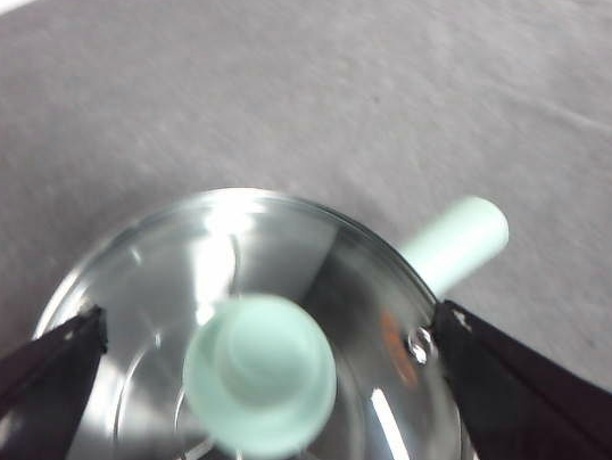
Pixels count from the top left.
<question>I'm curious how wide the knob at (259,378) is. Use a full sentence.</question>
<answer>The knob at (259,378) has a width of 4.8 cm.</answer>
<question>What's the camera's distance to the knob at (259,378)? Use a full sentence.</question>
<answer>Measured from the camera, the knob at (259,378) is 14.6 cm away.</answer>
